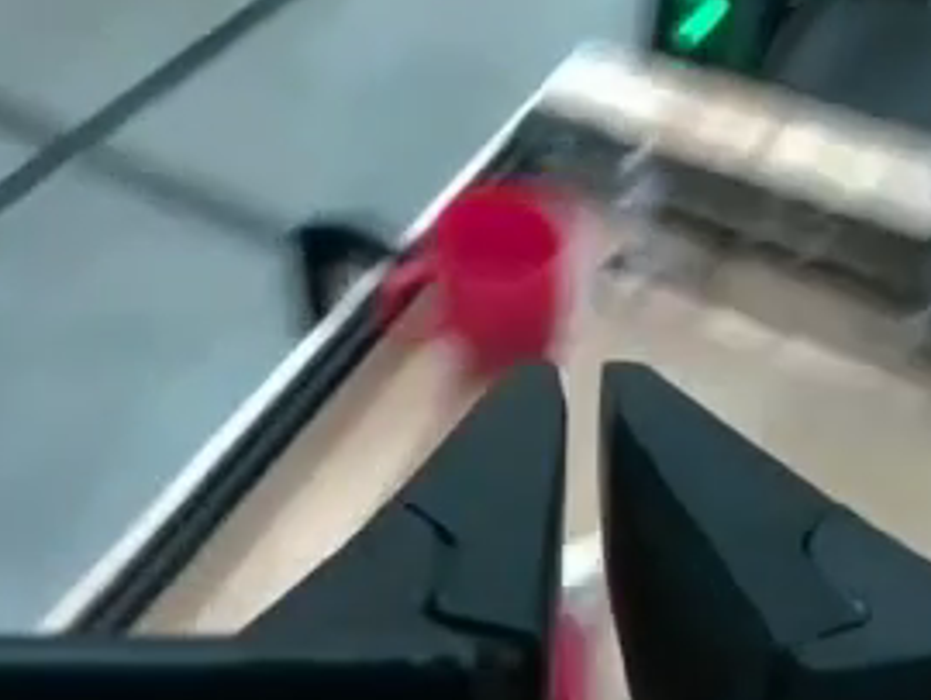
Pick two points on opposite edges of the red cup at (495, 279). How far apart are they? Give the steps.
Actual size ~ 10.1 cm
Edge pixels: (453, 336), (550, 206)
Apparent size = sqrt((550 - 453)**2 + (336 - 206)**2) = 162 px
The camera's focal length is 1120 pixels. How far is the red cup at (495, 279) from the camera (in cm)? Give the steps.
Distance = focal length * actual size / apparent size = 1120 * 10.1 / 162 = 69.8 cm
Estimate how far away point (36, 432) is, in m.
1.761
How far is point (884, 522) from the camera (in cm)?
63.6
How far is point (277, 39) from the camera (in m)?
2.655
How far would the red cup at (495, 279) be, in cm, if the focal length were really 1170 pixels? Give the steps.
Distance = focal length * actual size / apparent size = 1170 * 10.1 / 162 = 72.9 cm
